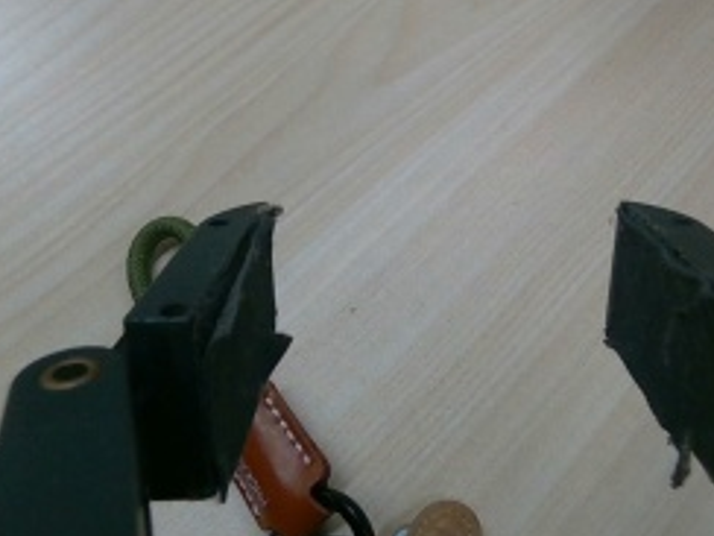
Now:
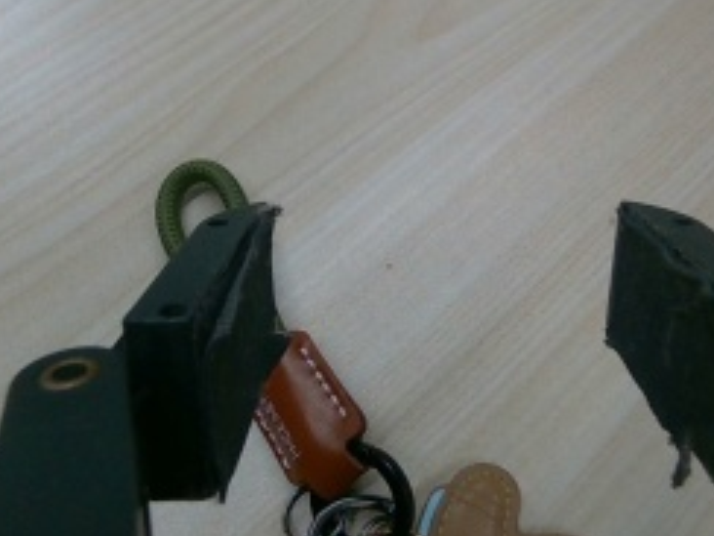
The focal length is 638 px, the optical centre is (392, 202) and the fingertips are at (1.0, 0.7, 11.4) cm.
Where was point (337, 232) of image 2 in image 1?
[303, 279]
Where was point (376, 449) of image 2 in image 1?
[339, 494]
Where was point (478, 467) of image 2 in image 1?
[440, 504]
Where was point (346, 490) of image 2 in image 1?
[313, 535]
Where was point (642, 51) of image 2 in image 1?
[593, 83]
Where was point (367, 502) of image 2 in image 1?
out of view
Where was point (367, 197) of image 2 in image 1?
[330, 243]
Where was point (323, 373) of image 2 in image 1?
[288, 422]
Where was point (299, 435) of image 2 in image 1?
[266, 483]
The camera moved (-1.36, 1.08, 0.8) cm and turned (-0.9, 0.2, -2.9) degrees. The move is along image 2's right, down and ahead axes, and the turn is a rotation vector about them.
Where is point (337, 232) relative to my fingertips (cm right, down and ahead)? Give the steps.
In image 1: (303, 279)
Lens distortion: small
Corrected for the turn = (303, 279) rotated by (0.9, -0.2, 2.9) degrees = (297, 264)
Disparity in x = 297 - 337 = -40 px
Pixels from centre = 297 - 392 = -95 px
Depth = (focal length * move right - pixels from centre * move ahead) / disparity = (638 * (-1.36) - (-95) * 0.8) / (-40) = (-867.68 - (-76)) / (-40) = -791.68 / (-40) = 19.8 cm
Right of the camera = (x - centre x) * depth / focal length = (337 - 392) * 19.8 / 638 = -1.7 cm
Down from the camera = (y - centre y) * depth / focal length = (232 - 202) * 19.8 / 638 = 0.9 cm
Offset = (right, down, depth) - fingertips = (-1.7, 0.9, 19.8) - (1.0, 0.7, 11.4) = (-2.7, 0.2, 8.4) cm
Between the fingers? no
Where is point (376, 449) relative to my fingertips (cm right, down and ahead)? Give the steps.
In image 1: (339, 494)
Lens distortion: small
Corrected for the turn = (339, 494) rotated by (0.9, -0.2, 2.9) degrees = (323, 479)
Disparity in x = 323 - 376 = -53 px
Pixels from centre = 323 - 392 = -69 px
Depth = (focal length * move right - pixels from centre * move ahead) / disparity = (638 * (-1.36) - (-69) * 0.8) / (-53) = (-867.68 - (-55.2)) / (-53) = -812.48 / (-53) = 15.3 cm
Right of the camera = (x - centre x) * depth / focal length = (376 - 392) * 15.3 / 638 = -0.4 cm
Down from the camera = (y - centre y) * depth / focal length = (449 - 202) * 15.3 / 638 = 5.9 cm
Offset = (right, down, depth) - fingertips = (-0.4, 5.9, 15.3) - (1.0, 0.7, 11.4) = (-1.4, 5.2, 3.9) cm
Between the fingers? no
